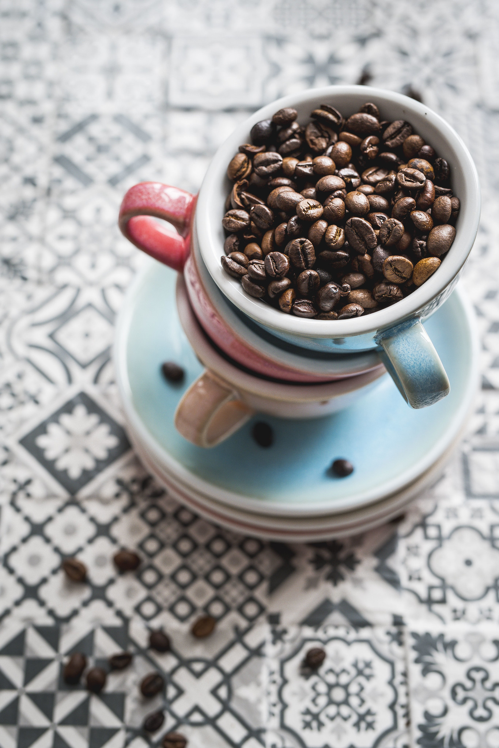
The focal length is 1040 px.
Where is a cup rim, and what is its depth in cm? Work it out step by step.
Location: (388, 312)
Edge pixels: (201, 249), (479, 193)
Size in pixels = sqrt((479 - 201)^2 + (249 - 193)^2) = 284 px
Physical size: about 8.9 cm
Depth = focal length * physical size / size in pixels = 1040 * 8.9 / 284 = 32.6 cm
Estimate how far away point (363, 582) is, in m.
0.431
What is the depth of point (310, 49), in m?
0.529
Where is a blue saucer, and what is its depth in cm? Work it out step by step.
Location: (295, 443)
Edge pixels: (121, 390), (450, 443)
Size in pixels = sqrt((450 - 121)^2 + (443 - 390)^2) = 333 px
Physical size: about 13.2 cm
Depth = focal length * physical size / size in pixels = 1040 * 13.2 / 333 = 41.2 cm
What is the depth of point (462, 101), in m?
0.509
